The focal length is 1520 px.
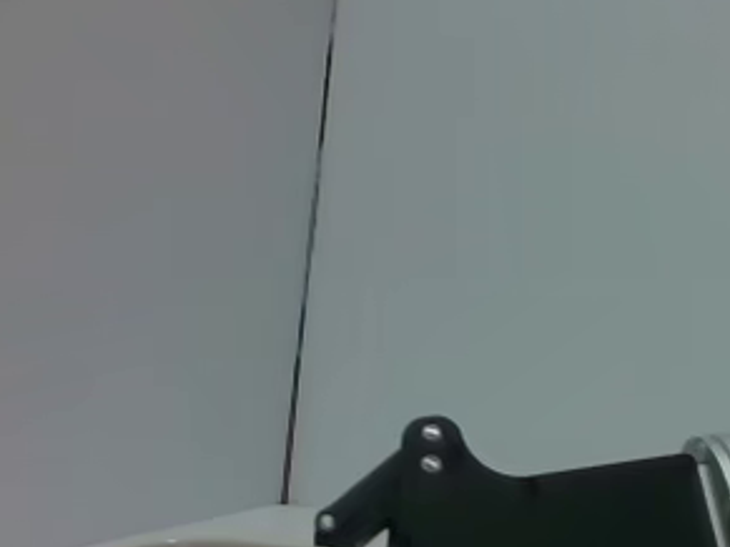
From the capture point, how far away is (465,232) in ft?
2.87

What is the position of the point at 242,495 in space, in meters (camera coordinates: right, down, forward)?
(-0.072, 0.129, 0.885)

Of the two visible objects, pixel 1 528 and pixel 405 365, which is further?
pixel 405 365

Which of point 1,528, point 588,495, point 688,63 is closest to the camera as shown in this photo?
point 588,495

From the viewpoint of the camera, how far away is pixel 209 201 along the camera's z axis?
81.8cm

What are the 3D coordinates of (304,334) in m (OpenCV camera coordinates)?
(-0.036, 0.037, 0.917)

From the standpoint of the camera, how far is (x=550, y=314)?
852 millimetres

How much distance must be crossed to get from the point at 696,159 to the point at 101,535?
1.210 ft

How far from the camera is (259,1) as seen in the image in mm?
833

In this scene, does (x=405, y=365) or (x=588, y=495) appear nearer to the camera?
(x=588, y=495)

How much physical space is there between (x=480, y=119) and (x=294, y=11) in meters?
0.12

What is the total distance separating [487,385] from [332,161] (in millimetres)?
162

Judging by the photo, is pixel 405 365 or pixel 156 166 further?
pixel 405 365

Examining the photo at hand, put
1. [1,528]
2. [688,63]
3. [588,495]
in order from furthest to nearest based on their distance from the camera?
[688,63], [1,528], [588,495]

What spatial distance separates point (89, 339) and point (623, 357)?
0.947 ft

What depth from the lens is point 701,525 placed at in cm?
42.5

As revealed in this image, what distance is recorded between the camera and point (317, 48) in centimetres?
88.9

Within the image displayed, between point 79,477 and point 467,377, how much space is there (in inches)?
9.25

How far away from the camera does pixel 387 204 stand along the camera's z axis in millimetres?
895

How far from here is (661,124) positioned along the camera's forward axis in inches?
32.50

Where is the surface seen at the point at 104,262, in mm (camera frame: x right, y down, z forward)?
(-125, -5, 751)

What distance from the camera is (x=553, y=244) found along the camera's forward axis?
0.85m

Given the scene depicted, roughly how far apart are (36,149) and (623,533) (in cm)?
37.5
